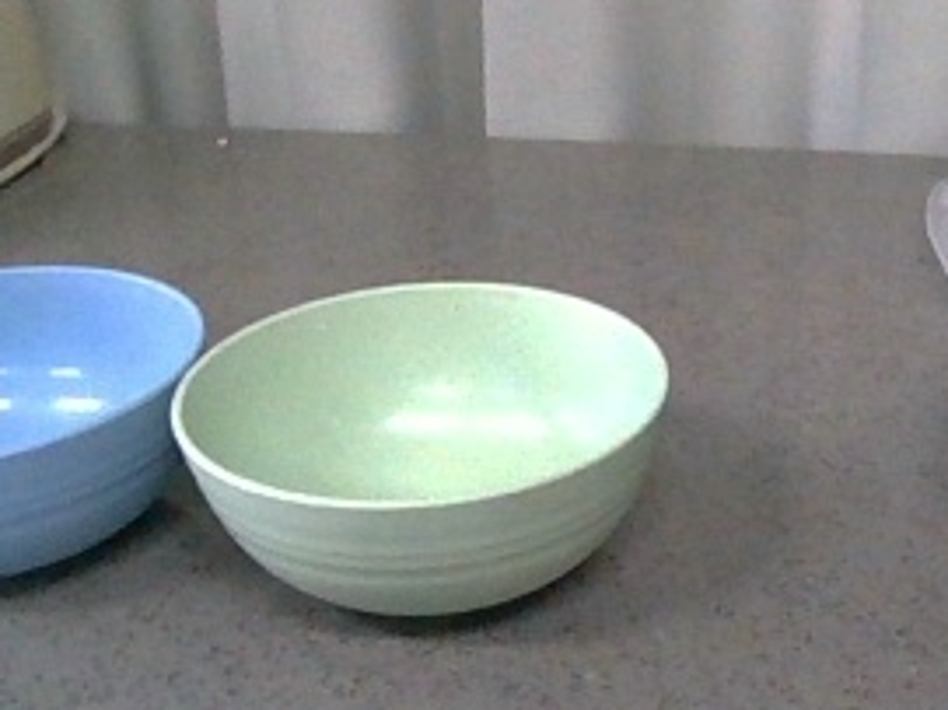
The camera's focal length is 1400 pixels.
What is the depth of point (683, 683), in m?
0.36
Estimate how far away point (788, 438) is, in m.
0.47
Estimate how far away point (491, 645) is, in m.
0.37
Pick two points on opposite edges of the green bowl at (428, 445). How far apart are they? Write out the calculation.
True size ≈ 12.3 cm
Edges: (183, 449), (648, 449)
Apparent size = 648 − 183 = 465 px
